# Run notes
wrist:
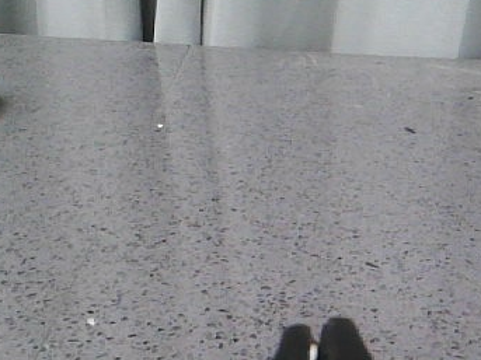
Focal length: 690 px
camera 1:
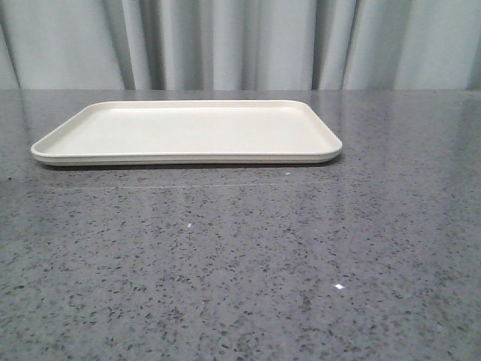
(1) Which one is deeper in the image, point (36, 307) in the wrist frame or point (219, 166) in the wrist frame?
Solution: Point (219, 166) in the wrist frame
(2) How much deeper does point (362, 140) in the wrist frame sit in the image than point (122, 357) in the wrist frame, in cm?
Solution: About 18.5 centimetres
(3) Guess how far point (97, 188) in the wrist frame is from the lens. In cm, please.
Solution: About 35.9 centimetres
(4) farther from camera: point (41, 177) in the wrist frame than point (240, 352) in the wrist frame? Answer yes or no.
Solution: Yes
